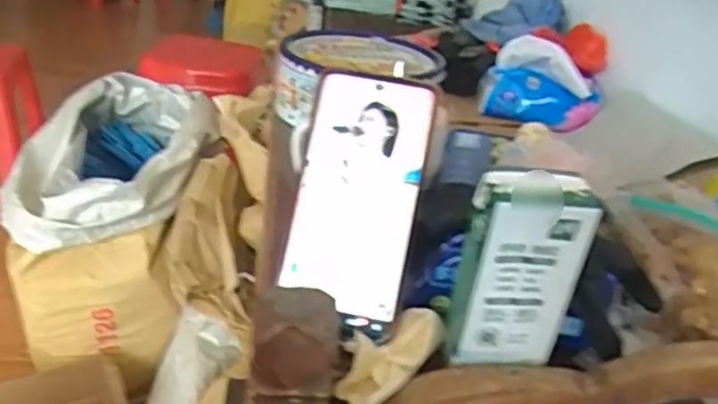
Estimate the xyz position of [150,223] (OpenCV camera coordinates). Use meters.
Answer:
(-0.320, 0.034, 1.034)

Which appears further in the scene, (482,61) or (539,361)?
(482,61)

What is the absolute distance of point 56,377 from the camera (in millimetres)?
1048

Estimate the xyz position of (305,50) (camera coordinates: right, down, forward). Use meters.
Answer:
(-0.065, -0.185, 0.819)

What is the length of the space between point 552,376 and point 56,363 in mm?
949

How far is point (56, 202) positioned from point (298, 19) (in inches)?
17.89

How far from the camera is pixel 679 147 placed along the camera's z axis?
668mm

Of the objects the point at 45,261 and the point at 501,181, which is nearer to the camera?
the point at 501,181

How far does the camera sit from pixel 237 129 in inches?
41.21

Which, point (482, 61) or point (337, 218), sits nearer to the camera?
point (337, 218)

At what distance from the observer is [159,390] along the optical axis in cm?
103.7

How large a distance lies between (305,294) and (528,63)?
0.63 metres

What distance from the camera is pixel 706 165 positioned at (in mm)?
573

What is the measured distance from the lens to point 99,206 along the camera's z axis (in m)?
0.97

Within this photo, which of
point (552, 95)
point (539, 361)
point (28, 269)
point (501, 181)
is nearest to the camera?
point (501, 181)

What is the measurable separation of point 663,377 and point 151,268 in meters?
0.85

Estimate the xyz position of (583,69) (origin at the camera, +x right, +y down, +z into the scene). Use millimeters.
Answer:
(294, -173, 879)

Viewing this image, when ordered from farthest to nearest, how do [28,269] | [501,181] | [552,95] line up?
1. [28,269]
2. [552,95]
3. [501,181]

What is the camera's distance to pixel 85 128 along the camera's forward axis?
4.176 ft

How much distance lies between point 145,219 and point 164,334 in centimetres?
21.7

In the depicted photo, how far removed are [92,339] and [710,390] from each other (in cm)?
93.3

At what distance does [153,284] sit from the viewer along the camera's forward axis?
1.08 m

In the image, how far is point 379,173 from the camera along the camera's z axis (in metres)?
0.42
